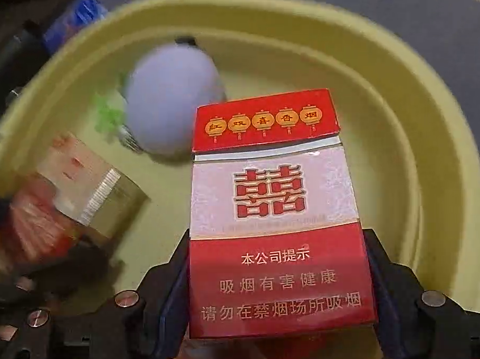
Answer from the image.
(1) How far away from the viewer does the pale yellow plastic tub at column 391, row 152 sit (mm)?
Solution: 168
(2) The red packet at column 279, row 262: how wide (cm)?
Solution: 5.4
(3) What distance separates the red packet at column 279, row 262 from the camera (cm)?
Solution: 9.4
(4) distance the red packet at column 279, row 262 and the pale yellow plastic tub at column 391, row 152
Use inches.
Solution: 4.0
